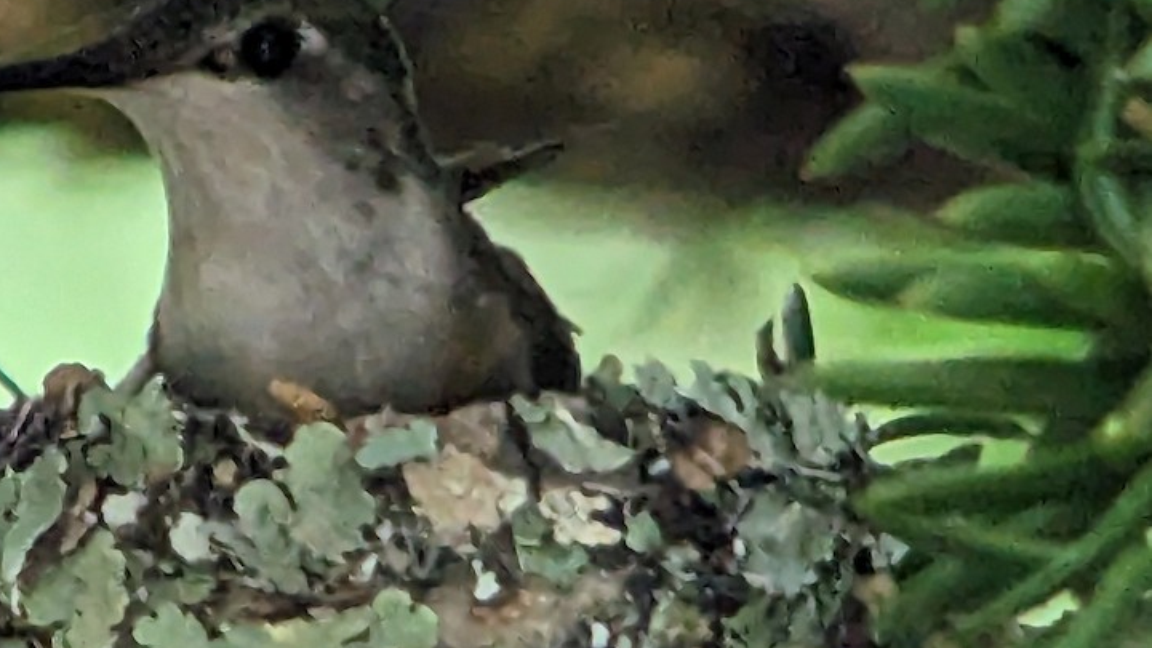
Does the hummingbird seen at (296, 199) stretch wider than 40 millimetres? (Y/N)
N
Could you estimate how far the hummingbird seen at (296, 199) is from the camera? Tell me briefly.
About 191 millimetres.
